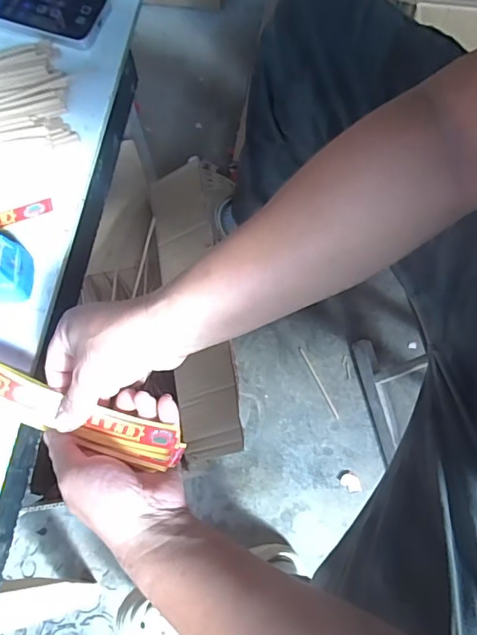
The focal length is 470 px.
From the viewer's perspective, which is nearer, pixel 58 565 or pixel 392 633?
pixel 392 633

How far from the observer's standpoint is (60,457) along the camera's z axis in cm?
36.5

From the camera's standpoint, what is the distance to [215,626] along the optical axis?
27.2 cm

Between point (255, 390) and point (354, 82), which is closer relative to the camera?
point (354, 82)

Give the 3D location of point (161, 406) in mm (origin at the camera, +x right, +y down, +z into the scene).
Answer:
(-62, 81, 398)

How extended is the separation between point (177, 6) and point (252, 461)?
41.26 inches

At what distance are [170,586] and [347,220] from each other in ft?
0.877

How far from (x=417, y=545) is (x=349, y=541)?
0.189ft

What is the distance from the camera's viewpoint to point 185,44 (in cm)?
111.7

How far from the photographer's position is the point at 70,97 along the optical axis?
1.752 ft

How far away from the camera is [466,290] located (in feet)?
1.408

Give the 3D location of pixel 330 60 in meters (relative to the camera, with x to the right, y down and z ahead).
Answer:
(0.095, -0.244, 0.488)

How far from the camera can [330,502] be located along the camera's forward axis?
771mm

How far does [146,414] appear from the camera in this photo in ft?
1.335

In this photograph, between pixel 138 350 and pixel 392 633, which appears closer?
pixel 392 633

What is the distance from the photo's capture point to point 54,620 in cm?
72.7

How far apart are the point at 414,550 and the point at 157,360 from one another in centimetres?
25.8

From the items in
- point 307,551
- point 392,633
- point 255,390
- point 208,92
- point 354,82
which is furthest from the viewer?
point 208,92

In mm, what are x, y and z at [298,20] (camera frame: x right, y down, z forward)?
(65, -288, 504)

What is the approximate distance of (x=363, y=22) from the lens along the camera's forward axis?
18.89 inches

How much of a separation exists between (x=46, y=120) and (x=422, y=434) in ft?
1.612

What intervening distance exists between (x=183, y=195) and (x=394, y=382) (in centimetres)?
49.2

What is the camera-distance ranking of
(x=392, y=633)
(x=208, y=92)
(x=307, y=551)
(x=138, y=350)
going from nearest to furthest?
(x=392, y=633), (x=138, y=350), (x=307, y=551), (x=208, y=92)
